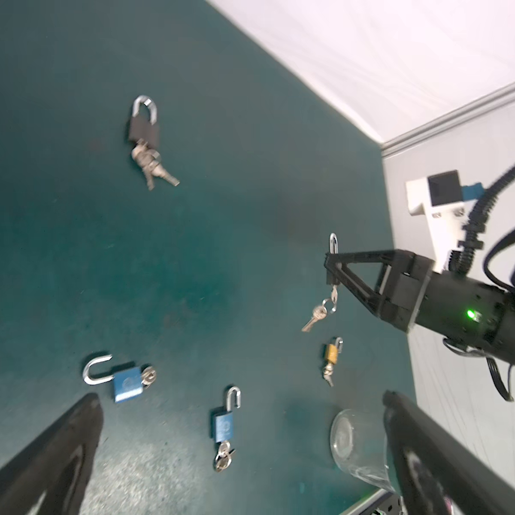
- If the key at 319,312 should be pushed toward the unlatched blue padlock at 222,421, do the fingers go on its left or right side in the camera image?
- Right.
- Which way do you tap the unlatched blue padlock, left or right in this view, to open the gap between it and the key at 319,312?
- Left.
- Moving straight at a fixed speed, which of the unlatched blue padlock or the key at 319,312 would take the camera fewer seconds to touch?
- The unlatched blue padlock.
